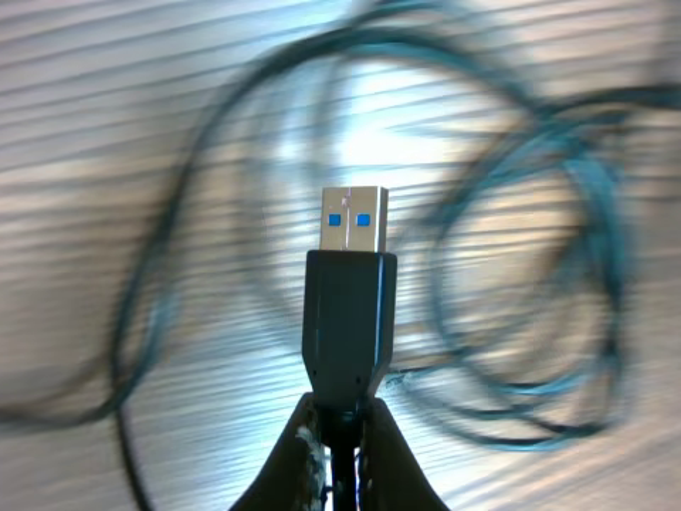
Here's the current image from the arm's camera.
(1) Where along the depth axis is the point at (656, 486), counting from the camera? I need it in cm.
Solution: 25.4
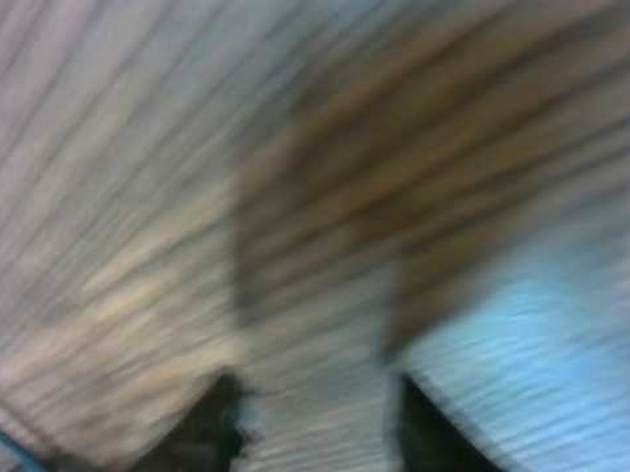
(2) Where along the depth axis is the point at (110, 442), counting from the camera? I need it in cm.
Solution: 14.6
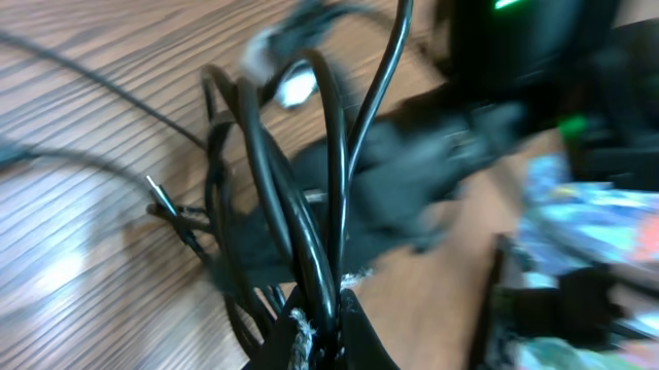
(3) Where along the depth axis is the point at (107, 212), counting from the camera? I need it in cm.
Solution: 20.4
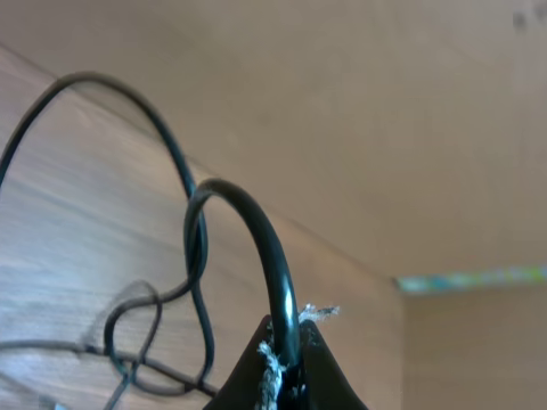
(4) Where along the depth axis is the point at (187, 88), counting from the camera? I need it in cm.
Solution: 52.6
